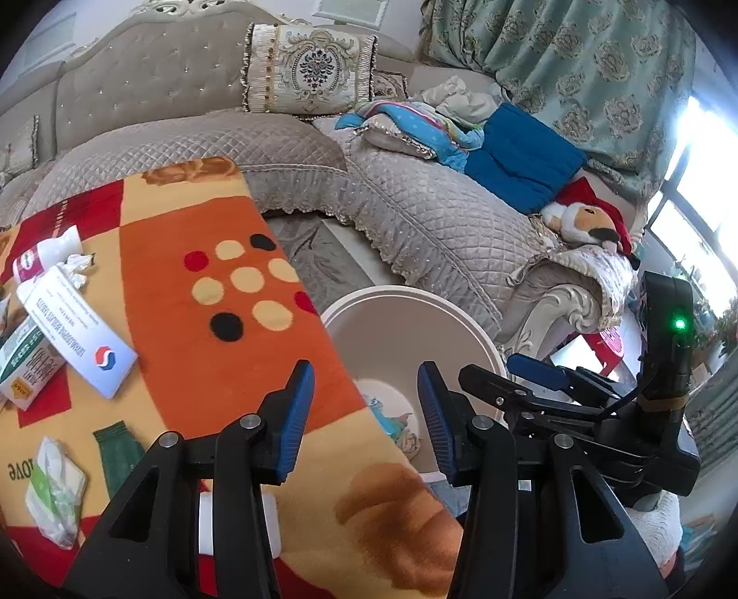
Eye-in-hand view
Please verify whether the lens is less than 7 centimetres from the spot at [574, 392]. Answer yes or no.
no
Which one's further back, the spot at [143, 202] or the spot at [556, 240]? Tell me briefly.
That's the spot at [556, 240].
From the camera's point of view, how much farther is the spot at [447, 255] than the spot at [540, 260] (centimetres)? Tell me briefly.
Roughly 19.2 centimetres farther from the camera.
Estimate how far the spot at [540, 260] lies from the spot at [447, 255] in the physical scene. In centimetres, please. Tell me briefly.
Just about 26.2 centimetres.
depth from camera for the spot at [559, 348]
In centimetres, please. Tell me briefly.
Depth: 75.5 centimetres.
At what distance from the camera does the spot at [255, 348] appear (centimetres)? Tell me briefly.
Its depth is about 21.4 centimetres.
